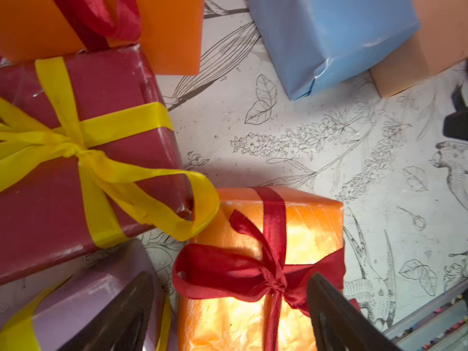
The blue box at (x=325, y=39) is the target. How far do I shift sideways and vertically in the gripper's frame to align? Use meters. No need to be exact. Right: 0.09m / up: 0.11m.
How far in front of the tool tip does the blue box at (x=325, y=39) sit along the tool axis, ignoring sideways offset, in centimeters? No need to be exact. ~15cm.
